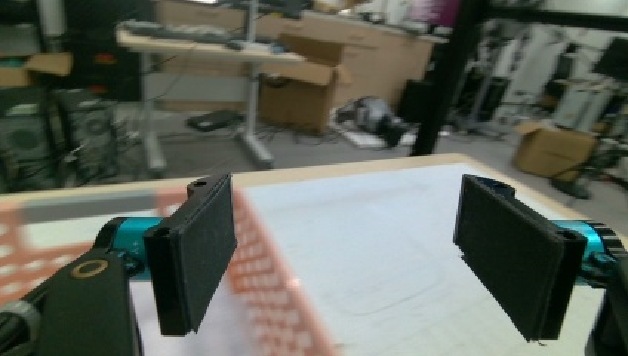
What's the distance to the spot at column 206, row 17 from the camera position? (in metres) It's roughly 2.000 m from the lens.
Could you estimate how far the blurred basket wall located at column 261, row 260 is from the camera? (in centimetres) Looks like 22.9 cm.
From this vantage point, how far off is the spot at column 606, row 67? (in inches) Roughly 108.4 in from the viewpoint.
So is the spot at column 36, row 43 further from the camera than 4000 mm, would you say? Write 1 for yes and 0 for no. 0
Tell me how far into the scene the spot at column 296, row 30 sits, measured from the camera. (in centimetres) 252.1 cm from the camera.
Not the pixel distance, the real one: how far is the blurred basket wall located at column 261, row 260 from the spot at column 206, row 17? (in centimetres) About 216.2 cm apart.
